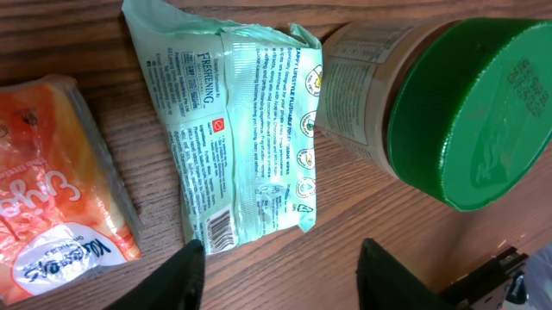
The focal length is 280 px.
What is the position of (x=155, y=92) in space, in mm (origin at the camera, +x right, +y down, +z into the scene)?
(-43, -23, 99)

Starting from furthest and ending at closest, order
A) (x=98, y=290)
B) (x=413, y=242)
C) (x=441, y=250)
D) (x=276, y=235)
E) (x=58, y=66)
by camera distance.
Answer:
(x=441, y=250)
(x=413, y=242)
(x=276, y=235)
(x=98, y=290)
(x=58, y=66)

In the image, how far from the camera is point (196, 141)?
111 millimetres

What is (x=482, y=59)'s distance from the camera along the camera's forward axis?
7.8 cm

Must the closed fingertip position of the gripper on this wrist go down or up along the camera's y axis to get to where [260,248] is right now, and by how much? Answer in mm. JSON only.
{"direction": "down", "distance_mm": 27}

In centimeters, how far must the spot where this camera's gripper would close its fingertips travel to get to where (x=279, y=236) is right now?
9.2

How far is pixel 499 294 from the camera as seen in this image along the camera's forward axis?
1.161ft

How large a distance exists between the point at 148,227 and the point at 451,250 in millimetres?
313

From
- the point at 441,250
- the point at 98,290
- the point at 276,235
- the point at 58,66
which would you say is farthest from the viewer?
the point at 441,250

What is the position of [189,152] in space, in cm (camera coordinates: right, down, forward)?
(-3.5, -0.1, 11.2)

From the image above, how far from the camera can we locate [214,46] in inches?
3.80

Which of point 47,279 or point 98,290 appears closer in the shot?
point 47,279

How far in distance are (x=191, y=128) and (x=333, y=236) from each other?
0.475 ft

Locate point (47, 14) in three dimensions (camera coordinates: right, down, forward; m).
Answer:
(-0.080, -0.049, 0.096)

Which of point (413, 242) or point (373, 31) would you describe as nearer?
point (373, 31)

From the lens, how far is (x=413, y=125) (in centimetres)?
9.1

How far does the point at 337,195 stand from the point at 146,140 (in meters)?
0.126

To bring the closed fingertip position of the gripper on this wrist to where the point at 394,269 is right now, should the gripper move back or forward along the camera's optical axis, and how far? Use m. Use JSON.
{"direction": "back", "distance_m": 0.030}

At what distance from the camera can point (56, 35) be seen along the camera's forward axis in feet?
0.325

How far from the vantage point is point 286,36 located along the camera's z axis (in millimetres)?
112

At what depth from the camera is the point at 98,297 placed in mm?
147

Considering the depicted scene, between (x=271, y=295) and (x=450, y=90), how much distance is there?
0.183 metres

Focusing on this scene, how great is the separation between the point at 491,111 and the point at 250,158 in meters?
0.090

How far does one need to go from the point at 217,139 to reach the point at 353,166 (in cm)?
10.7

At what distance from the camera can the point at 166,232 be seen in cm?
14.9

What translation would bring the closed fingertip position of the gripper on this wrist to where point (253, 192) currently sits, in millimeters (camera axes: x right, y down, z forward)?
(-11, -16, 41)
